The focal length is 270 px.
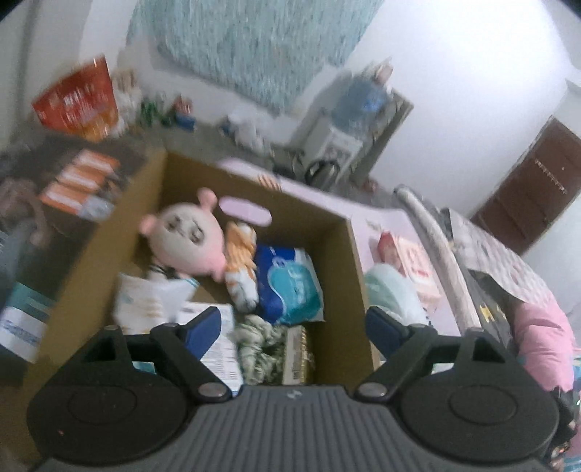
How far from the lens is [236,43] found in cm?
123.6

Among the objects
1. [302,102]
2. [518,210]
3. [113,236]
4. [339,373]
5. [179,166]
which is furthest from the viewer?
[518,210]

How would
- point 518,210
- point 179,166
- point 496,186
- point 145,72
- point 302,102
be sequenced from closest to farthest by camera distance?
point 179,166 < point 145,72 < point 302,102 < point 518,210 < point 496,186

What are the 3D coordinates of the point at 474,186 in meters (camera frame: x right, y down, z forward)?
(1.895, -0.639, 2.319)

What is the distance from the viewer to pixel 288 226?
0.414 m

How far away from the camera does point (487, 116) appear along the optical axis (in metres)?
1.718

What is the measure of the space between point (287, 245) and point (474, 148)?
8.036 ft

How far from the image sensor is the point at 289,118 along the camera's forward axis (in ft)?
5.588

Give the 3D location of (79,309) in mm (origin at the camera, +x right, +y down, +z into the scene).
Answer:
(-182, 52, 174)

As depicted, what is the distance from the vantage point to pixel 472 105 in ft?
5.398

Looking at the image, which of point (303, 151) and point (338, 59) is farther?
point (303, 151)

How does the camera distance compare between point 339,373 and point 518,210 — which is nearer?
point 339,373

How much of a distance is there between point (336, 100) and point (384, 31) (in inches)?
23.84

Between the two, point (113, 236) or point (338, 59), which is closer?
point (113, 236)

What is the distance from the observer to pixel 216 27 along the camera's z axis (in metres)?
1.128

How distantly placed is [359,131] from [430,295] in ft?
4.553

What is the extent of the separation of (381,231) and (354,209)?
0.093 meters

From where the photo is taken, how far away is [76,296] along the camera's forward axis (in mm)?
168

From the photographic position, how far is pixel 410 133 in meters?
1.825

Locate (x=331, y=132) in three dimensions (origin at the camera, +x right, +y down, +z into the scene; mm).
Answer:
(243, -717, 1575)

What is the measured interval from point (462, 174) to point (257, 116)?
195.2cm

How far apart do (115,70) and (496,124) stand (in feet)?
9.854

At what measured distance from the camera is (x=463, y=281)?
603mm
